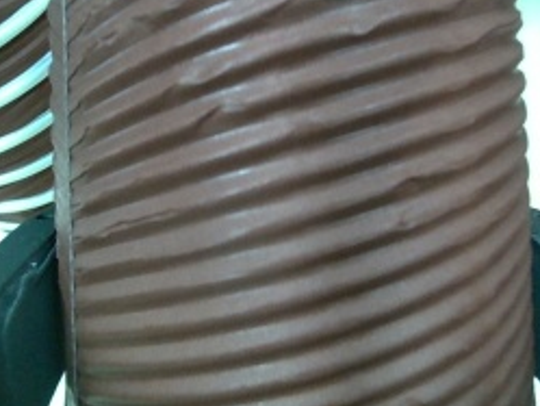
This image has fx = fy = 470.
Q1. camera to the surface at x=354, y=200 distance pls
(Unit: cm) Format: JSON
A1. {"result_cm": 5.4}

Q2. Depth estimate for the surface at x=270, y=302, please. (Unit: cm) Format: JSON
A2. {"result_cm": 5.4}

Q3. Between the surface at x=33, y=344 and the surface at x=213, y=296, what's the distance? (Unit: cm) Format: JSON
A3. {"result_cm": 3.5}

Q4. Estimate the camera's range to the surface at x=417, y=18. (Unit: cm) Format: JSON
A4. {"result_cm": 5.4}

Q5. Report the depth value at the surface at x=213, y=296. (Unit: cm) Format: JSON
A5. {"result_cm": 5.5}

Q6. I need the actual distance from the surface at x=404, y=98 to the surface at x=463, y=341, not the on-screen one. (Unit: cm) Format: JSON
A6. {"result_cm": 3.1}

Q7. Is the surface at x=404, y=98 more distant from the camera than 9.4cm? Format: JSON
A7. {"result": false}

